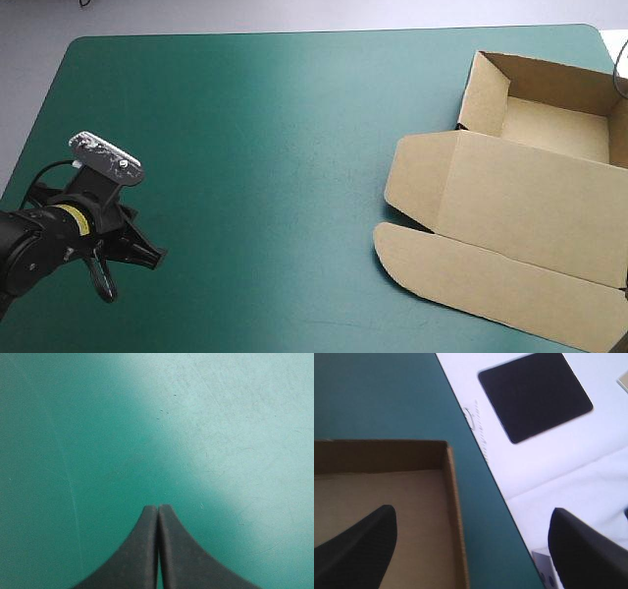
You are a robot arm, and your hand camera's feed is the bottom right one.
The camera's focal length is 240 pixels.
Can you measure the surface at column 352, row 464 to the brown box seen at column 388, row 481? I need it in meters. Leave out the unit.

0.051

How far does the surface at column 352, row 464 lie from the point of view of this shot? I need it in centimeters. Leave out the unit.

31.2

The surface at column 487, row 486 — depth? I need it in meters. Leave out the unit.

0.363

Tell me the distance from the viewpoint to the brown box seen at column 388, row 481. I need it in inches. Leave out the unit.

13.4

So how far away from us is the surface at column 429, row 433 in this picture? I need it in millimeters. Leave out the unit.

374

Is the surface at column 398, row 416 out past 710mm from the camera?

No.

